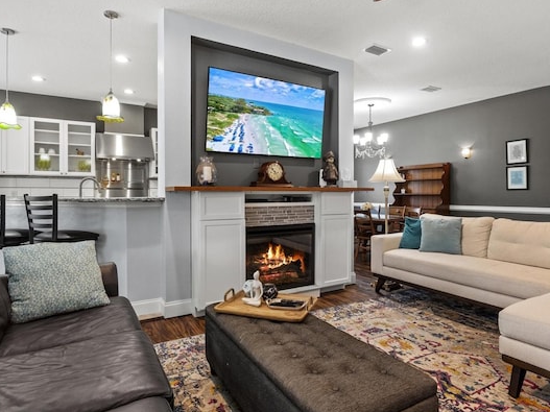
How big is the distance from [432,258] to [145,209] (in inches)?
110

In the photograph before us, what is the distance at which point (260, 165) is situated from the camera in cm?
394

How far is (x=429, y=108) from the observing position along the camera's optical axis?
278 inches

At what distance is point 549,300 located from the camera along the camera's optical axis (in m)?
2.07

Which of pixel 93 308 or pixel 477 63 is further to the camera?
pixel 477 63

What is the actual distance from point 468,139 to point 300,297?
5.91m

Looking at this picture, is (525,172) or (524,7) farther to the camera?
(525,172)

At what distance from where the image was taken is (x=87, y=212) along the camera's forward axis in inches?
127

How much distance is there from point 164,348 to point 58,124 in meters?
5.04

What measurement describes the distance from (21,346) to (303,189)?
2.69 metres

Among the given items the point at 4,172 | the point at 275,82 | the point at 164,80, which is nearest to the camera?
the point at 164,80

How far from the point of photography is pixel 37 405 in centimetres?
114

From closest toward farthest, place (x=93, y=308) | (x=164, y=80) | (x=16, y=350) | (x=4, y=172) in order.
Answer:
1. (x=16, y=350)
2. (x=93, y=308)
3. (x=164, y=80)
4. (x=4, y=172)

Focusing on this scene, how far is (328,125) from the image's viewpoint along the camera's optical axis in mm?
4400

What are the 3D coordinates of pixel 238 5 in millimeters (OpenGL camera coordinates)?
(-331, 1812, -3173)

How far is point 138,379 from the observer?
129 cm

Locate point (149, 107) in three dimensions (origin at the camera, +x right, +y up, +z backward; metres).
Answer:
(-2.38, 1.86, -6.67)

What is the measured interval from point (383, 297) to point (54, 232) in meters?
3.22

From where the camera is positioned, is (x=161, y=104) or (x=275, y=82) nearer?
(x=161, y=104)

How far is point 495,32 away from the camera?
373 cm

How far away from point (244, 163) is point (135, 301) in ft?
5.81

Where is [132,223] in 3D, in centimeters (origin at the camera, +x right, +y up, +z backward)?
(-131, -16, -323)

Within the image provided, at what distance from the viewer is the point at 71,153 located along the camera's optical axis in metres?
6.10
